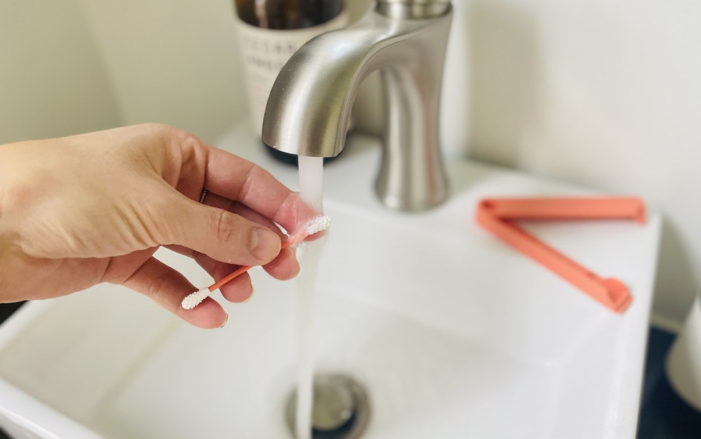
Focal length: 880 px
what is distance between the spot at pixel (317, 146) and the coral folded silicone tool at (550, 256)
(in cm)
13.7 centimetres
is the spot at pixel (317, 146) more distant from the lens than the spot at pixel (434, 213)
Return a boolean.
false
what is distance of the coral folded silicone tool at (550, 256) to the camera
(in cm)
39.3 centimetres
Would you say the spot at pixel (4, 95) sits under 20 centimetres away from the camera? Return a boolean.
false
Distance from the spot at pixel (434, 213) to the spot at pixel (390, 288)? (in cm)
4.2 centimetres
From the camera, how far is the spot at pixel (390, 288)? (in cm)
42.1 centimetres
